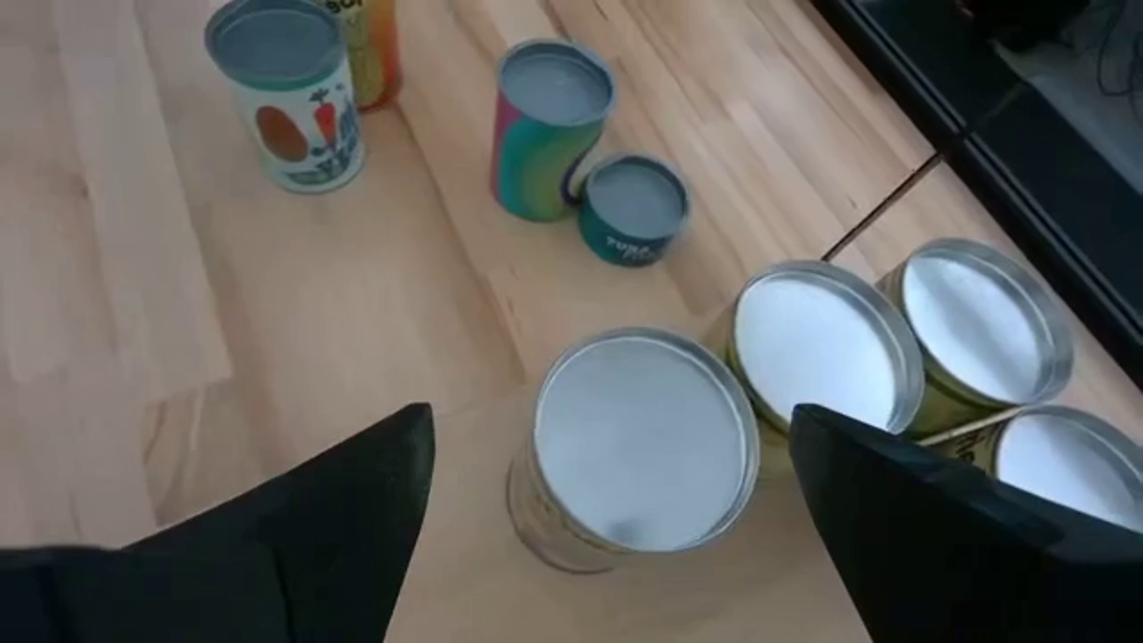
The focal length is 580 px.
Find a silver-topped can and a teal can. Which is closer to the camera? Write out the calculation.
Silver-topped can: at (275, 43), depth: about 29.3 cm
Teal can: at (636, 202), depth: about 35.3 cm
Comparison: 29.3 < 35.3
Answer: silver-topped can
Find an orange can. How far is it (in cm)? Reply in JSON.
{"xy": [367, 36], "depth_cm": 33.1}
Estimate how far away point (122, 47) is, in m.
0.371
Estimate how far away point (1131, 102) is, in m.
2.066
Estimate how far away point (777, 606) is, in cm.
24.7
